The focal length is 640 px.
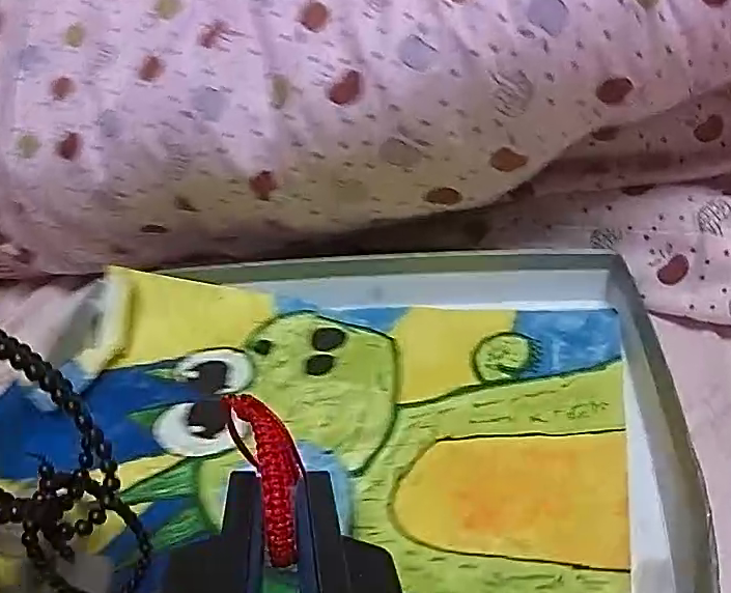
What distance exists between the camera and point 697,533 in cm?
22.5

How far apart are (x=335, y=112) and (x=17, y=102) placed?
0.791 feet

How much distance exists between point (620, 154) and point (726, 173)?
0.235 feet

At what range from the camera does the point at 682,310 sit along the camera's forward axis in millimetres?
350

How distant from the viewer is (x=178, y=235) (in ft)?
1.380

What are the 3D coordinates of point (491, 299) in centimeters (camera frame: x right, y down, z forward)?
(7.9, 0.1, 39.1)

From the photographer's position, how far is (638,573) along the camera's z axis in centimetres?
24.2

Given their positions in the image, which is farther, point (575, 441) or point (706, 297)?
point (706, 297)

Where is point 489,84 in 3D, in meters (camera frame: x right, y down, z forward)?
(0.062, -0.101, 0.292)

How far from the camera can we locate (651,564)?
24.3 cm

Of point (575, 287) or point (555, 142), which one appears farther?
point (575, 287)

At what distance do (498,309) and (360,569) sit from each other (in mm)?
311

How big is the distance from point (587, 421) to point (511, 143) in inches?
5.76

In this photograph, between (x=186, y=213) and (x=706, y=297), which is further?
(x=186, y=213)

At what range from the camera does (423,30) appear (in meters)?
0.294

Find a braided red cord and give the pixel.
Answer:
(275, 467)

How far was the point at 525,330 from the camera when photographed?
1.210ft

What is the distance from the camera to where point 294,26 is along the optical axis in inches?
12.73
